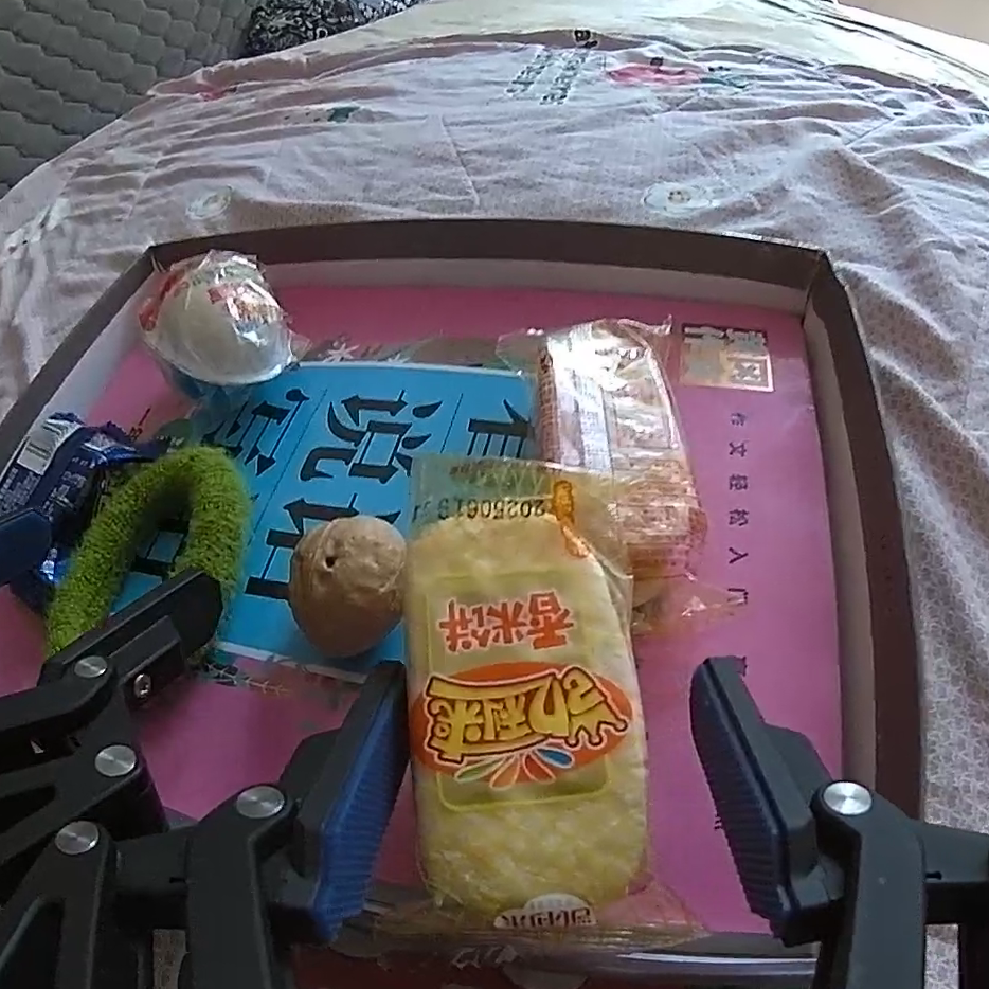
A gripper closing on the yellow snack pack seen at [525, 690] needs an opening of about 39 mm.
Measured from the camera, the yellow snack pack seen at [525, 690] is 106 mm away.
